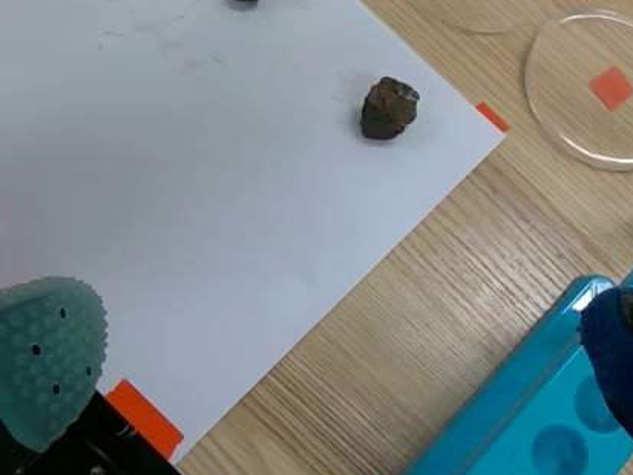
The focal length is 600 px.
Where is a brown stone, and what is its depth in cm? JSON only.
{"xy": [390, 103], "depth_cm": 26.7}
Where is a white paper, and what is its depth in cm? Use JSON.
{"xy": [135, 134], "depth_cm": 26.5}
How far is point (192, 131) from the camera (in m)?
0.270
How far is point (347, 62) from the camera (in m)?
0.291
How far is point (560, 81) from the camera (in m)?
0.310
